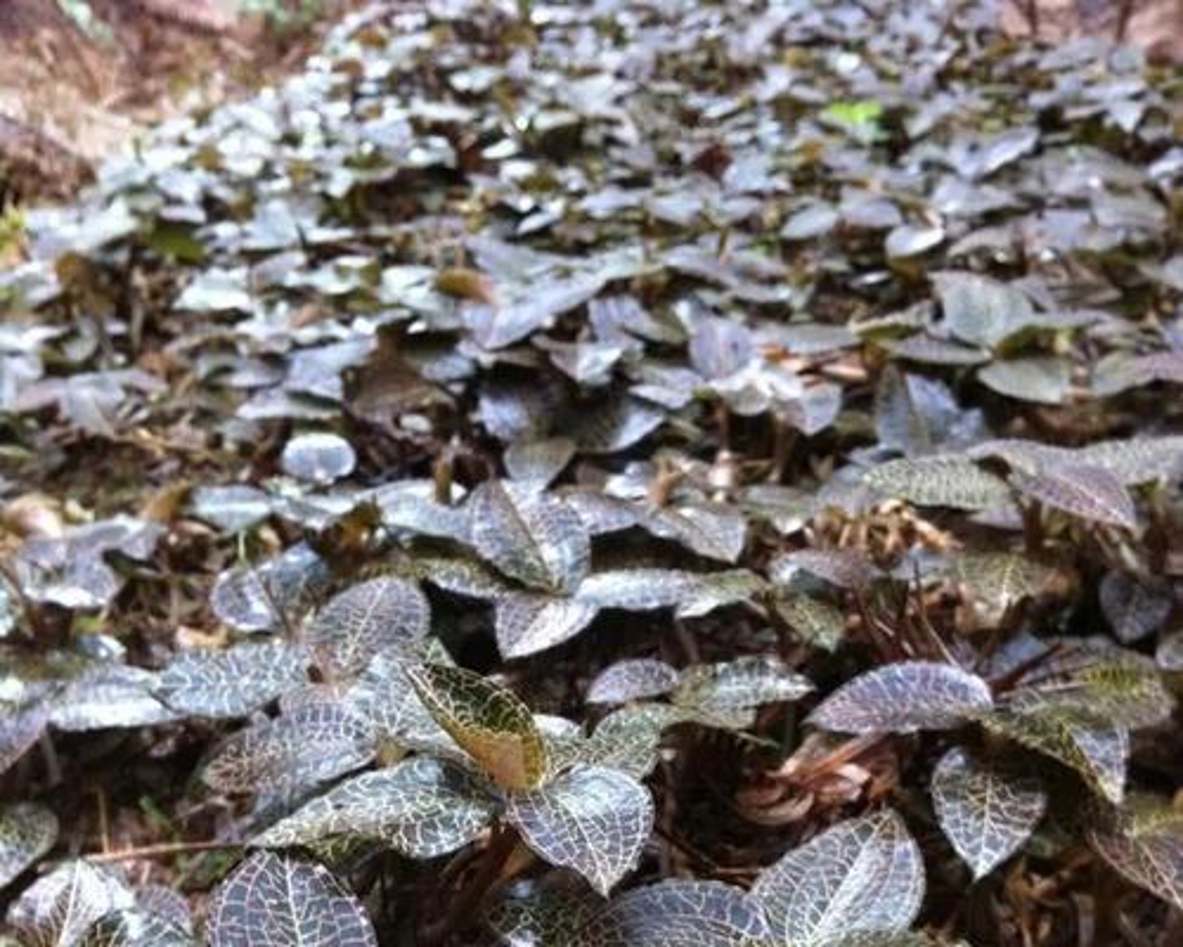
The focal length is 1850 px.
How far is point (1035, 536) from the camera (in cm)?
47.9
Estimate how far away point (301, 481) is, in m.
0.56
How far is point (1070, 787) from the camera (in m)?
0.40
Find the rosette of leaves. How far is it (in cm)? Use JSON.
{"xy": [486, 789], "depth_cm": 35.8}
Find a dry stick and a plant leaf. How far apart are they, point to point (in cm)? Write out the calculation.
Dry stick: pixel (162, 851), depth ≈ 42.3 cm
Plant leaf: pixel (393, 810), depth ≈ 34.8 cm
Gap across the image ≈ 6.5 cm
Depth gap = 42.3 − 34.8 = 7.5 cm
Straight-line distance = √(gap across the image² + depth gap²) = √(6.5² + 7.5²) = 9.9 cm
